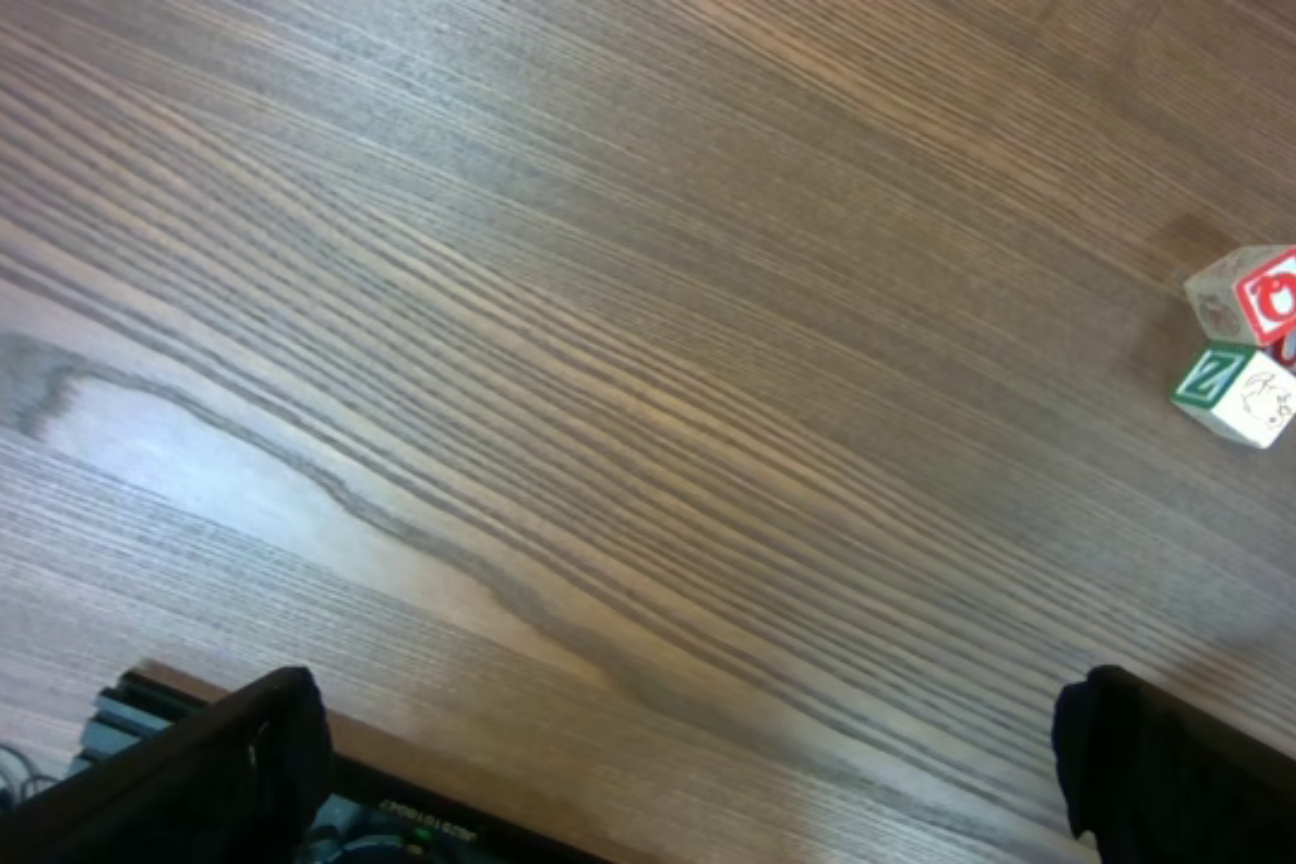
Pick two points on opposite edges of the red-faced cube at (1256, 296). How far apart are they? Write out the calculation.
True span: about 4.0 cm
Endpoints: (1234, 251), (1278, 339)
Span in pixels = sqrt((1278 - 1234)^2 + (339 - 251)^2) = 98 px
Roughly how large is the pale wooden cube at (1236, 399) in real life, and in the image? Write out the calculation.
True span: about 3.4 cm
Endpoints: (1214, 430), (1268, 357)
Span in pixels = sqrt((1268 - 1214)^2 + (430 - 357)^2) = 91 px
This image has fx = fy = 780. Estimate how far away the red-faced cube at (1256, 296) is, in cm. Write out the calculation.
Distance = focal length * true span / span in pixels = 780 * 4.0 / 98 = 31.8 cm
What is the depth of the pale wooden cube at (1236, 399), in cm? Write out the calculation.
Distance = focal length * true span / span in pixels = 780 * 3.4 / 91 = 29.1 cm
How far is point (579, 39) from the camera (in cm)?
29.9
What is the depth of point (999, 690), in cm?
36.4
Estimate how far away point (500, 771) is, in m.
0.361
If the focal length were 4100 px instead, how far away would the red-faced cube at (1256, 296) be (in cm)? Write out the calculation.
Distance = focal length * true span / span in pixels = 4100 * 4.0 / 98 = 167.3 cm
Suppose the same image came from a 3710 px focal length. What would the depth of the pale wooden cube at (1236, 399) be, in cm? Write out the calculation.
Distance = focal length * true span / span in pixels = 3710 * 3.4 / 91 = 138.6 cm
